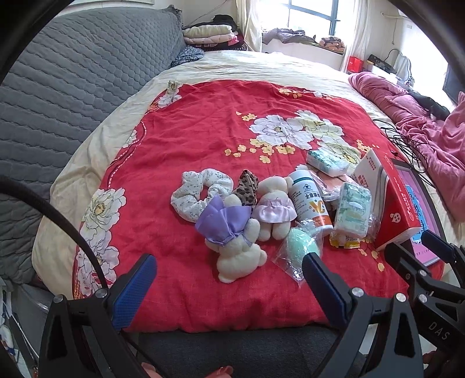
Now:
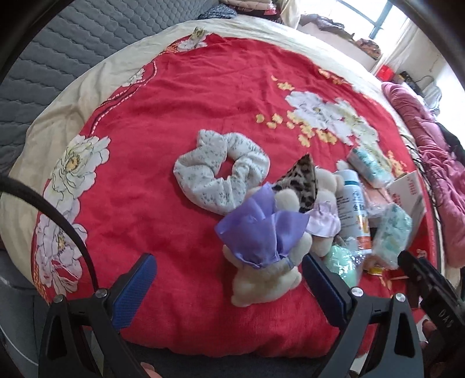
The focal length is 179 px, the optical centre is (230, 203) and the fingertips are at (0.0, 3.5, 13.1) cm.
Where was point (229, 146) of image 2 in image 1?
[204, 179]
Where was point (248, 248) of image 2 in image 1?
[212, 232]
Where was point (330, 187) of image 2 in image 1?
[281, 187]
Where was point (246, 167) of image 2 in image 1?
[216, 190]
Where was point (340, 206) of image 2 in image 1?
[295, 199]
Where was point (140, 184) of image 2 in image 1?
[150, 215]
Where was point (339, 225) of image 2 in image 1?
[294, 212]
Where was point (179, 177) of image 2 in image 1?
[174, 205]
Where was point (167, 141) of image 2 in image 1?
[163, 184]
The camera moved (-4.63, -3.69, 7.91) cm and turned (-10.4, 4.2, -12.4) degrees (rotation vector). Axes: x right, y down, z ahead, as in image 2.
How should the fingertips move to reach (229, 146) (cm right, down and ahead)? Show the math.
Same point in image 1: (204, 179)
Lens distortion: small
With the camera's turn undone = (204, 179) rotated by (10.4, -4.2, 12.4) degrees = (199, 138)
Disparity in x = 199 - 229 = -30 px
Pixels from centre = 199 - 230 = -31 px
Depth = (focal length · move right - pixels from centre · move ahead) / disparity = (179 · (-4.63) - (-31) · 7.91) / (-30) = (-828.77 - (-245.21)) / (-30) = -583.56 / (-30) = 19.5 cm
Right of the camera ≈ -0.2 cm
Down from the camera ≈ -6.4 cm
From the fingertips = (right, down, depth) - fingertips = (-0.2, -6.4, 19.5) - (0.0, 3.5, 13.1) = (-0.2, -9.9, 6.4) cm
Between the fingers? no
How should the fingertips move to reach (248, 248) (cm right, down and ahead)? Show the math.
Same point in image 1: (212, 232)
Lens distortion: small
With the camera's turn undone = (212, 232) rotated by (10.4, -4.2, 12.4) degrees = (197, 194)
Disparity in y = 194 - 248 = -54 px
Pixels from centre = 194 - 203 = -9 px
Depth = (focal length · move down - pixels from centre · move ahead) / disparity = (179 · (-3.69) - (-9) · 7.91) / (-54) = (-660.51 - (-71.19)) / (-54) = -589.32 / (-54) = 10.9 cm
Right of the camera = (x - centre x) · depth / focal length = (248 - 230) · 10.9 / 179 = 1.1 cm
Down from the camera = (y - centre y) · depth / focal length = (248 - 203) · 10.9 / 179 = 2.7 cm
From the fingertips = (right, down, depth) - fingertips = (1.1, 2.7, 10.9) - (0.0, 3.5, 13.1) = (1.1, -0.8, -2.2) cm
Between the fingers? maybe
